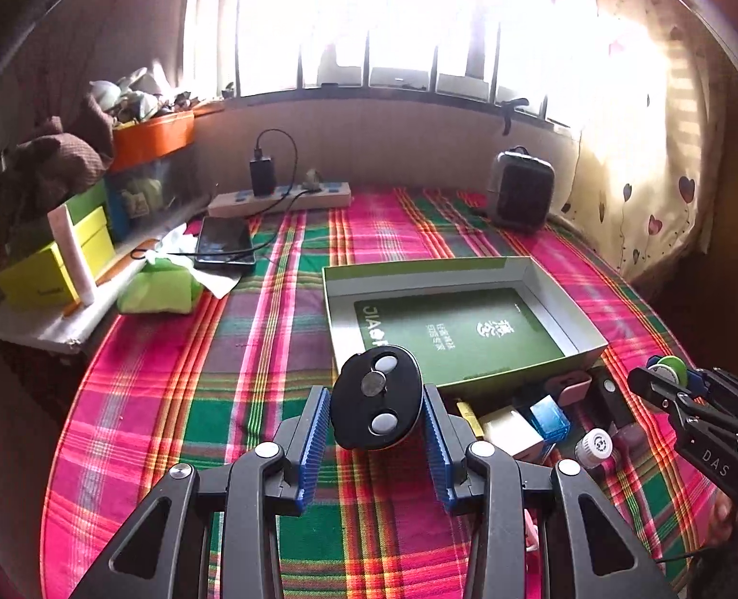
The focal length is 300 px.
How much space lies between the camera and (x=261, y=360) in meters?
0.225

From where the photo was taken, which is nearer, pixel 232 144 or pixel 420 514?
pixel 420 514

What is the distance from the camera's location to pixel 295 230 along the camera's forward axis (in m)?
0.412

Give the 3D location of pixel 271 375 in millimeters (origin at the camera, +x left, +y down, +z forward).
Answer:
(75, 58, 214)

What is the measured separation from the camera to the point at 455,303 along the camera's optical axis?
28.8cm

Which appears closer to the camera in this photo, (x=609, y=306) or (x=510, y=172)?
(x=609, y=306)

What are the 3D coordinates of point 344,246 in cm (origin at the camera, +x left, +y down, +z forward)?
(3.1, -6.7, 36.9)

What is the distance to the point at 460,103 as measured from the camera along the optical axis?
50.9 cm

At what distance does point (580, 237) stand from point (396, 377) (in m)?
0.594

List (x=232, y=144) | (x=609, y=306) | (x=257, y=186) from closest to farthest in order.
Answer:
(x=609, y=306), (x=257, y=186), (x=232, y=144)

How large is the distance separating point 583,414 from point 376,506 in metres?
0.182

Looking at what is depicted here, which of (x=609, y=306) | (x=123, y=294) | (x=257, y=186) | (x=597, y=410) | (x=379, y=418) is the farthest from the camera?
(x=257, y=186)

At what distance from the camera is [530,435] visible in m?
0.147

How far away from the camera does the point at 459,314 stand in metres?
0.274

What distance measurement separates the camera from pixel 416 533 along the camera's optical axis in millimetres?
127

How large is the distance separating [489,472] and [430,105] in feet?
2.112

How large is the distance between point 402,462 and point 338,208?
1.359 ft

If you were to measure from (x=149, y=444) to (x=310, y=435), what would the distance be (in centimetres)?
17.1

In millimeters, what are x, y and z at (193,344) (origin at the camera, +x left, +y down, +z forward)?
(159, 39, 233)

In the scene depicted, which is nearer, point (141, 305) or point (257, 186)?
point (141, 305)

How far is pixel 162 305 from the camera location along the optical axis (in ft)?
0.806

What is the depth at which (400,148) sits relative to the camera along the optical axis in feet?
1.850

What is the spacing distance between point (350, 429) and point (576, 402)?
207 mm
